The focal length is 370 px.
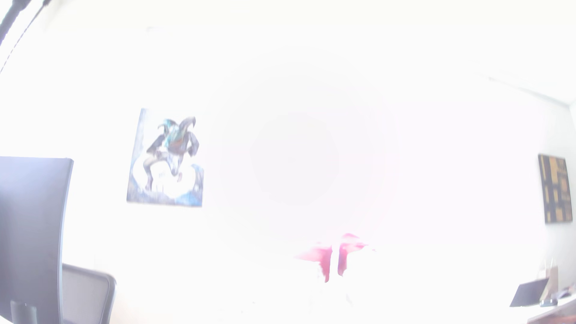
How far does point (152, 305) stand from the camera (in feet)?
4.27

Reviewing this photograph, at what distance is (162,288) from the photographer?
1.32 m

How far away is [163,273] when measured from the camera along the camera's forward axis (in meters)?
1.34

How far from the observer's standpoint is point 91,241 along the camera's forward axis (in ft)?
4.43
